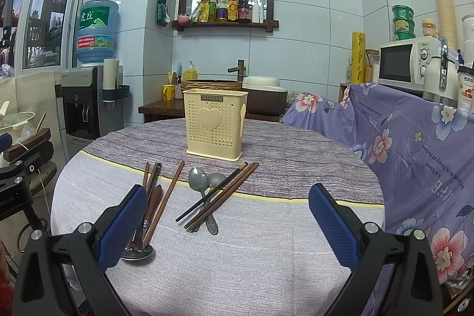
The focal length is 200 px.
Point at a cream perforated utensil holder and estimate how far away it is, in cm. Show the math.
Position in the image: (214, 114)
Edge pixels: (186, 121), (243, 127)
Span in pixels = sqrt((243 - 186)^2 + (127 - 121)^2) = 57 px
Real span: about 13.5 cm
Distance from the camera = focal length * real span / span in pixels = 200 * 13.5 / 57 = 47.4 cm
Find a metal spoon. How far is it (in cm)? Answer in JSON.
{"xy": [198, 182], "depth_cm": 34.6}
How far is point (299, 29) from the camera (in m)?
1.244
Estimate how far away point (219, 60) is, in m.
1.397
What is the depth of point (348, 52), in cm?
121.8
